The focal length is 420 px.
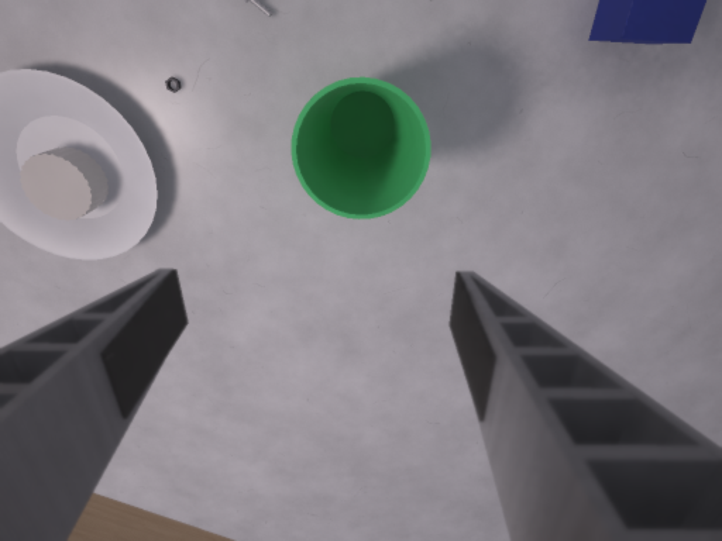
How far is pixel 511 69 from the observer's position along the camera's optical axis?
0.318 meters

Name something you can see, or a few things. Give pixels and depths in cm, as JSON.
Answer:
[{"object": "cube", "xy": [646, 21], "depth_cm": 26.3}, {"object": "cup", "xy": [361, 148], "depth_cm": 34.3}, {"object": "plate", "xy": [89, 130], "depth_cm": 33.8}, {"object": "nut", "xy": [169, 88], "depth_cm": 32.3}]

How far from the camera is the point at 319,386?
1.539 feet

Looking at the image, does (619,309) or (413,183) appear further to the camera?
(619,309)

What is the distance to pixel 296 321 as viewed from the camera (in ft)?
1.405

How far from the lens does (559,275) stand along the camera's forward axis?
0.400m

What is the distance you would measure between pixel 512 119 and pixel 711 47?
147 mm

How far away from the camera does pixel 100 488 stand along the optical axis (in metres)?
0.557

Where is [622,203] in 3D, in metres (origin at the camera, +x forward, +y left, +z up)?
(0.366, -0.228, 0.058)

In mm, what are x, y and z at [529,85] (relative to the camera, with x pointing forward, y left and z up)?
(323, -130, 143)

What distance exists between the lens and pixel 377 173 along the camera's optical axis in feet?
1.018

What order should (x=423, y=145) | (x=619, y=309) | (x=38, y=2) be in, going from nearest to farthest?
(x=423, y=145), (x=38, y=2), (x=619, y=309)

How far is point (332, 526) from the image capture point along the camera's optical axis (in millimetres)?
590

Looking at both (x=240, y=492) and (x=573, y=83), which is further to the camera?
(x=240, y=492)

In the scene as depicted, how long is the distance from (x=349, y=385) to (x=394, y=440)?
0.103 meters

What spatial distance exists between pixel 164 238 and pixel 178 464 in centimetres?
31.6

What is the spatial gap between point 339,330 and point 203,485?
1.023 feet

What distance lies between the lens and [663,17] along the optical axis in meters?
0.262
